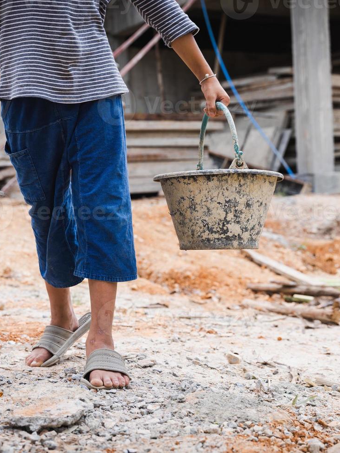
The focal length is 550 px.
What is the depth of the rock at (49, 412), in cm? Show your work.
Edges: (7, 423), (89, 398)
True span ≈ 27.4 cm
Span in pixels = √((89 − 7)² + (423 − 398)²) = 86 px
Distance from the camera = focal length × true span ÷ span in pixels = 550 × 27.4 ÷ 86 = 175.2 cm
